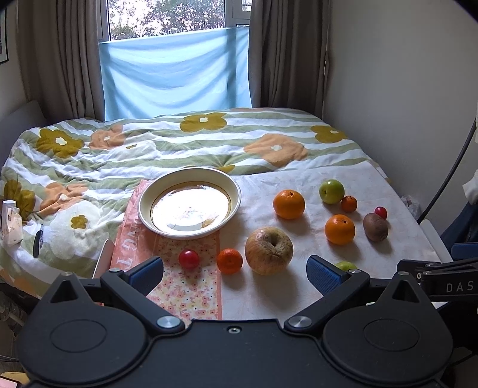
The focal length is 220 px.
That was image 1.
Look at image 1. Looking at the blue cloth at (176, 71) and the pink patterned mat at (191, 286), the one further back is the blue cloth.
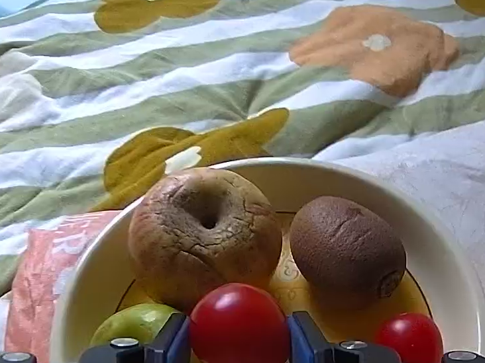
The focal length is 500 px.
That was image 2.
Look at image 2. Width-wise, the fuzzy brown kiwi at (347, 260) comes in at 5.0 centimeters.
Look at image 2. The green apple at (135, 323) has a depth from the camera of 19.0 centimeters.
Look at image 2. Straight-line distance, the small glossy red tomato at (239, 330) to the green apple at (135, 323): 6.9 centimeters.
